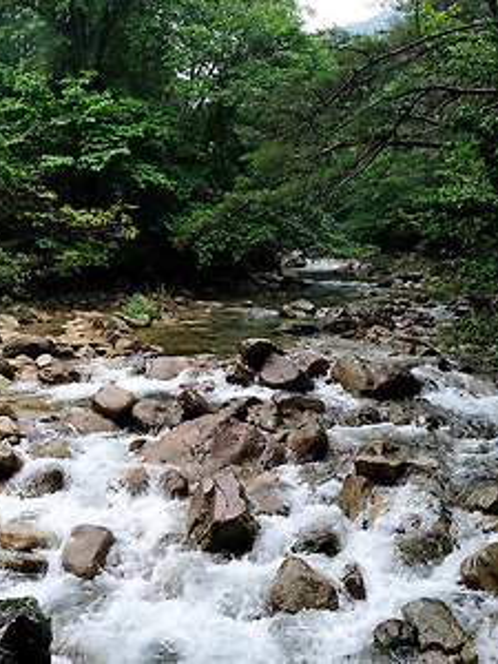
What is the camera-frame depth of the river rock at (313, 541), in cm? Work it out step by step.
Edge pixels: (295, 540), (341, 546)
Physical size across the line of sight ≈ 37.6 cm
Size in pixels = √((341 - 295)² + (546 - 540)²) = 46 px
Focal length ≈ 520 px
Distance = focal length · physical size / size in pixels = 520 · 37.6 / 46 = 425.0 cm
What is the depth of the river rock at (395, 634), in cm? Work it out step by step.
Edge pixels: (373, 634), (417, 634)
Physical size across the line of sight ≈ 28.2 cm
Size in pixels = 417 - 373 = 44 px
Distance = focal length · physical size / size in pixels = 520 · 28.2 / 44 = 333.3 cm
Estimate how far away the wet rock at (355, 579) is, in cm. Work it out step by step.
Edge pixels: (350, 563), (359, 600)
Physical size across the line of sight ≈ 28.1 cm
Size in pixels = √((359 - 350)² + (600 - 563)²) = 38 px
Distance = focal length · physical size / size in pixels = 520 · 28.1 / 38 = 384.5 cm
